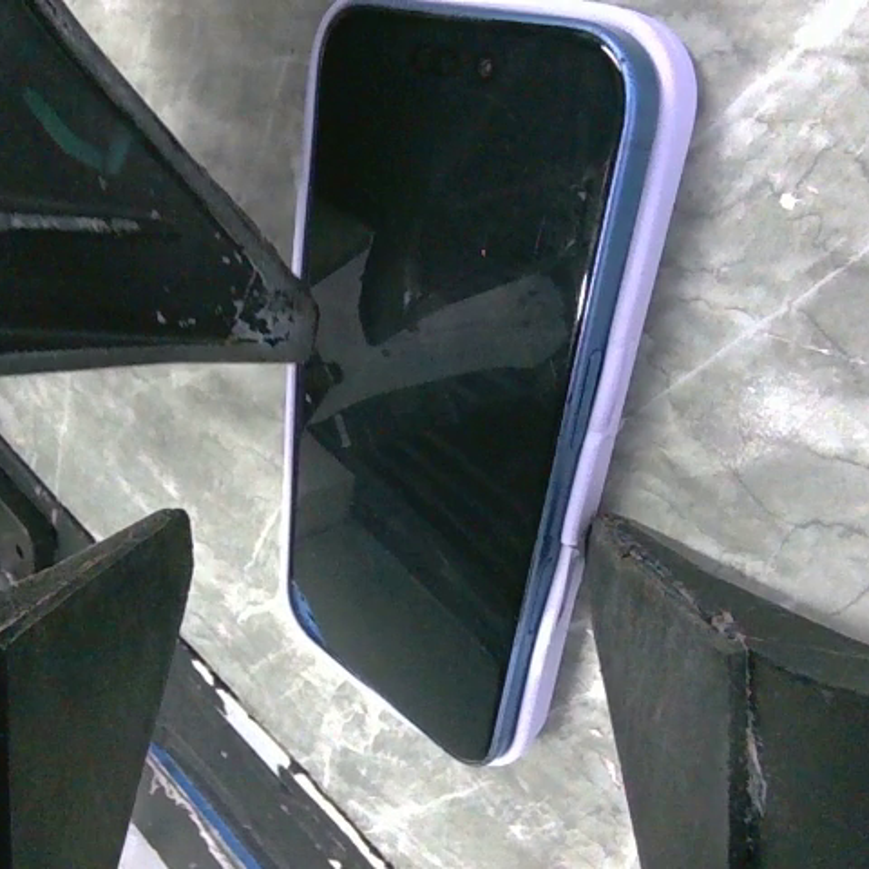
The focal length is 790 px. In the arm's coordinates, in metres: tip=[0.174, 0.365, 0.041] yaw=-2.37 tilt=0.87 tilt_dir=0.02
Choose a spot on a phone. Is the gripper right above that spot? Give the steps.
Phone: at (498, 131)
Going straight down, the gripper lands at: (428, 511)
Gap right in the picture ≈ 0.017 m
Gap up in the picture ≈ 0.070 m
Picture right, in the arm's axes = (cos(yaw), sin(yaw)) = (cos(-2.37), sin(-2.37)) = (-0.717, -0.697)
Picture up, in the arm's axes = (-sin(yaw), cos(yaw)) = (0.697, -0.717)
Move = gap right * picture right + gap up * picture up = 0.017 * (-0.717, -0.697) + 0.070 * (0.697, -0.717) = (0.037, -0.062) m
Target = tip + move = (0.174, 0.365) + (0.037, -0.062) = (0.211, 0.303) m
Distance to move = sqrt(0.037^2 + (-0.062)^2) = 0.072 m
Lined up (within 0.02 m)? 0.072 >= 0.02, so no
